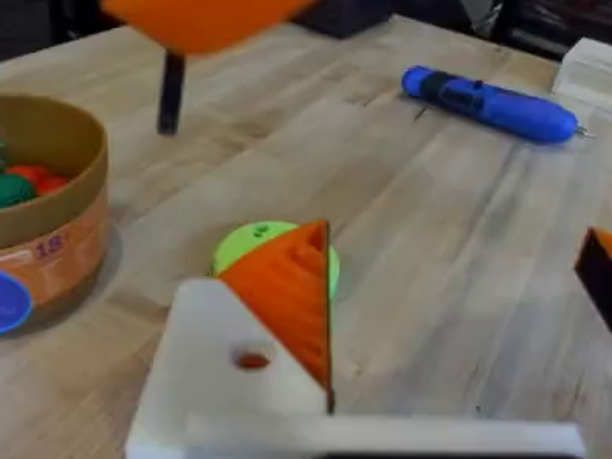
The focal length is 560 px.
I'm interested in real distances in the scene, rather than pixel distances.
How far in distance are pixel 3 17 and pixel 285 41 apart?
2.794 metres

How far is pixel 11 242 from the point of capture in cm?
29.6

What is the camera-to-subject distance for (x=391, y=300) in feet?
1.338

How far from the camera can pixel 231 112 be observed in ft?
2.023

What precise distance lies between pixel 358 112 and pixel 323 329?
561mm

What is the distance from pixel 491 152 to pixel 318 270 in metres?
0.521

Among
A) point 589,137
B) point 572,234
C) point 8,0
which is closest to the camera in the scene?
point 572,234

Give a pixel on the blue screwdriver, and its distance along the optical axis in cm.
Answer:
[490,103], 64.9 cm

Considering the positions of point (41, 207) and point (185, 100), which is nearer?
point (41, 207)

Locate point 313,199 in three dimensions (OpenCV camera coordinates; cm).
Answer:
(0.7, -2.7, 50.1)

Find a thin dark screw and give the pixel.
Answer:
(169,90)

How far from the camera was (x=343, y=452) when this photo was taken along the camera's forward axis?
0.272ft

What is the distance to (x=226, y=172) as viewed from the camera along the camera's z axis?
51.9cm

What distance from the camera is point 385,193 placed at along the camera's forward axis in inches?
20.48

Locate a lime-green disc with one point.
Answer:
[236, 244]

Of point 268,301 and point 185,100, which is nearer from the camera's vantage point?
point 268,301

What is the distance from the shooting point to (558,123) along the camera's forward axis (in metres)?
0.623

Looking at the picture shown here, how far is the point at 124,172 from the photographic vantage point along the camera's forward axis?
0.502 m

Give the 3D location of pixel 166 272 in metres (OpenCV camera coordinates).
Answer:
(-0.099, 0.030, 0.406)

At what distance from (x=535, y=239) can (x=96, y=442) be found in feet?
1.236
